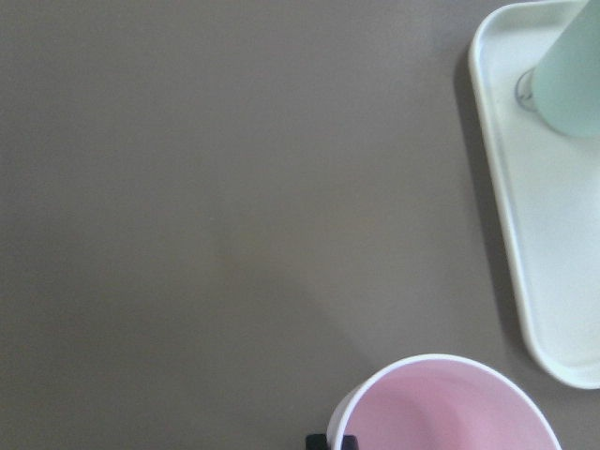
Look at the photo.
Point to the pink cup. Answer in JSON.
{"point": [450, 412]}
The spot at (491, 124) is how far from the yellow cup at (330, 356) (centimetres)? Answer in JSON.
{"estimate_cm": null}
